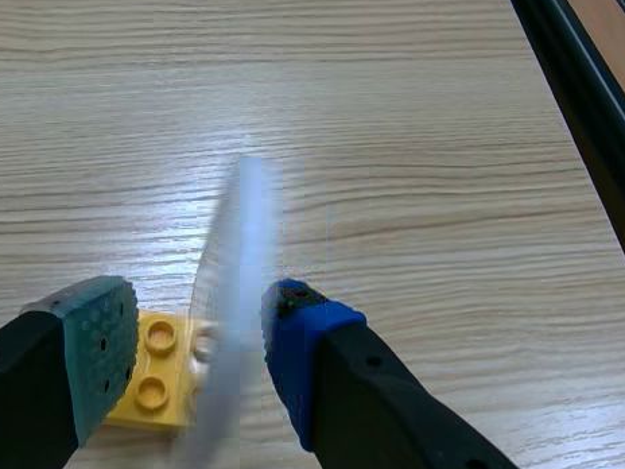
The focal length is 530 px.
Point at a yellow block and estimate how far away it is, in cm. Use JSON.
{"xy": [156, 402], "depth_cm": 15.9}
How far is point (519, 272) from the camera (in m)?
0.227
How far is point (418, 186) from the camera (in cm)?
23.2
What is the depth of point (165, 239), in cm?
20.0
